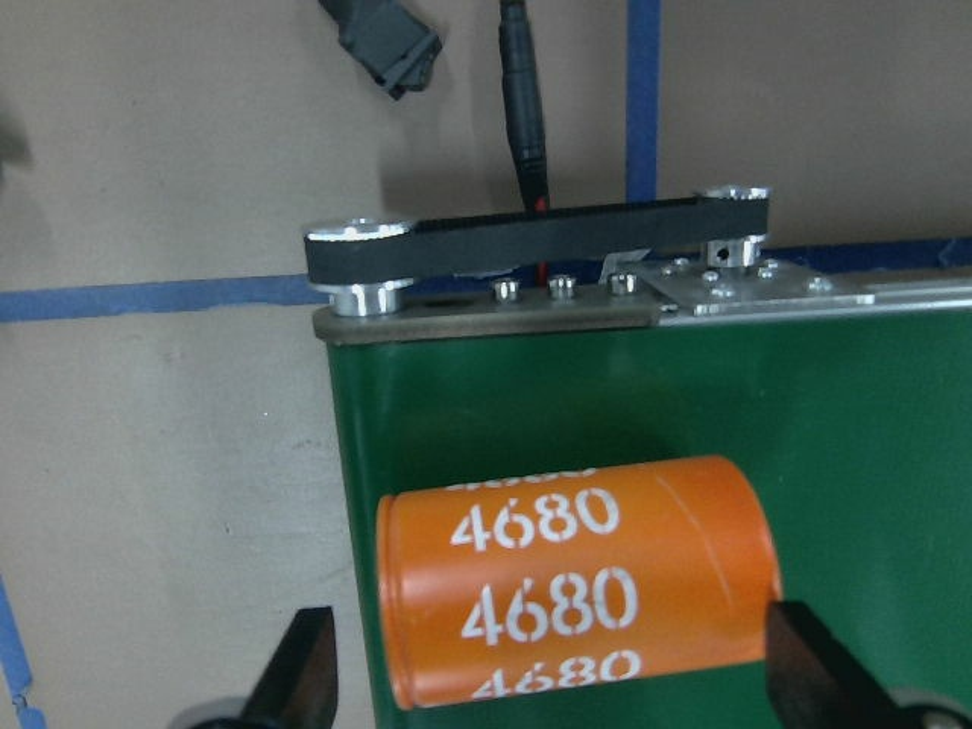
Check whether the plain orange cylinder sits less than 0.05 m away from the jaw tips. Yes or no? Yes.
